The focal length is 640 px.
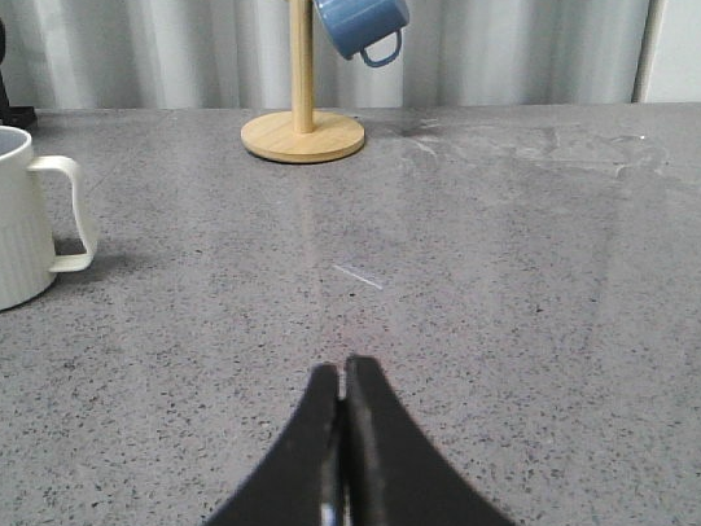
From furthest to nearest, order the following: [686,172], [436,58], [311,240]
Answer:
[436,58] > [686,172] > [311,240]

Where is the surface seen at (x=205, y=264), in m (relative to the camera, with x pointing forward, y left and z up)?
(0.442, 0.101, -0.001)

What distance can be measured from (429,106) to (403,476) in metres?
0.755

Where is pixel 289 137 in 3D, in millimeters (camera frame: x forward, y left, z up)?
(633, 61, 125)

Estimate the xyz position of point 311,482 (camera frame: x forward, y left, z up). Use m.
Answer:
(0.076, 0.005, -0.026)

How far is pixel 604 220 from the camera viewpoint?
1.630ft

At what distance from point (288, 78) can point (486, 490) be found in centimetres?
59.1

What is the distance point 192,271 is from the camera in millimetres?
435

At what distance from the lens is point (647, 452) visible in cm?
29.5

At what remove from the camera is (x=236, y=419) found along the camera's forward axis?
314mm

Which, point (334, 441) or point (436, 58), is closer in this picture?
point (334, 441)

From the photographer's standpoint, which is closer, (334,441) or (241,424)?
(334,441)

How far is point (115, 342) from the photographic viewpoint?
0.366 m

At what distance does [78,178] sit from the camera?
393 millimetres

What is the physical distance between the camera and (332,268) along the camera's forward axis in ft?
1.435

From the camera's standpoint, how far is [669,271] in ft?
1.412

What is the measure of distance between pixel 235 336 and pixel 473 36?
1.787ft

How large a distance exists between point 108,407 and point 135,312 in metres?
0.083

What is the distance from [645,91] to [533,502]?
0.643 metres

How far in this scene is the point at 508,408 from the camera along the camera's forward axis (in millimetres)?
319

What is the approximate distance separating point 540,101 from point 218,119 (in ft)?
1.312

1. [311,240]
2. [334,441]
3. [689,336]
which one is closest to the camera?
[334,441]

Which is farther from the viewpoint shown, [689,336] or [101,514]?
[689,336]
